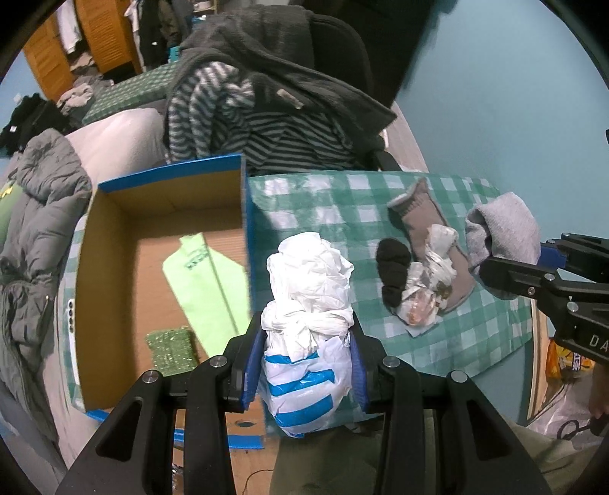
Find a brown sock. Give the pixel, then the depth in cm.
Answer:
(426, 213), 30.8 cm

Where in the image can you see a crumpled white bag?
[430, 282]

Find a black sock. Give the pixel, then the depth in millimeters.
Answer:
(394, 270), 300 millimeters

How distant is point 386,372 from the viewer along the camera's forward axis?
0.234 feet

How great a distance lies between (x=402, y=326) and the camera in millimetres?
308

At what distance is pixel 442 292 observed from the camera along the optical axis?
0.29m

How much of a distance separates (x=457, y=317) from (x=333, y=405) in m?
0.34

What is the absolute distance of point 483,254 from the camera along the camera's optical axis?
4.35 inches

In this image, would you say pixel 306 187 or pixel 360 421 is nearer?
pixel 360 421

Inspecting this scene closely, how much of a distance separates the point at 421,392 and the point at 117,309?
1.229 feet

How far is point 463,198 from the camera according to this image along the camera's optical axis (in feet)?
1.29

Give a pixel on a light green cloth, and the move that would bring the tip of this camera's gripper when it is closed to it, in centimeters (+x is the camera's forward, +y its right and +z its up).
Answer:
(206, 274), offset (17.3, -13.4, 0.9)

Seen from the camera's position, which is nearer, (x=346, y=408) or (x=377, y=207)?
(x=346, y=408)

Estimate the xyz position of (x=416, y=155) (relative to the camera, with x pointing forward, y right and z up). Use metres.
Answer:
(0.845, 0.481, 0.427)

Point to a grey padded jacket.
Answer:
[34,213]

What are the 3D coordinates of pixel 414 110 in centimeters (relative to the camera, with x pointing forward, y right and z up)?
(77.9, 48.1, 62.8)

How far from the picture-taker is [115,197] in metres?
0.26

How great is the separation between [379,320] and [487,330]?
232 millimetres

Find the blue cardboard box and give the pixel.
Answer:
(242, 229)

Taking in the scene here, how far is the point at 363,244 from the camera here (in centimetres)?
34.2

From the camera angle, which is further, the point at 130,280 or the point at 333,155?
the point at 333,155

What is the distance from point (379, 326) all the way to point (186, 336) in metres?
0.26

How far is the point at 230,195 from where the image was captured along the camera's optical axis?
0.31m
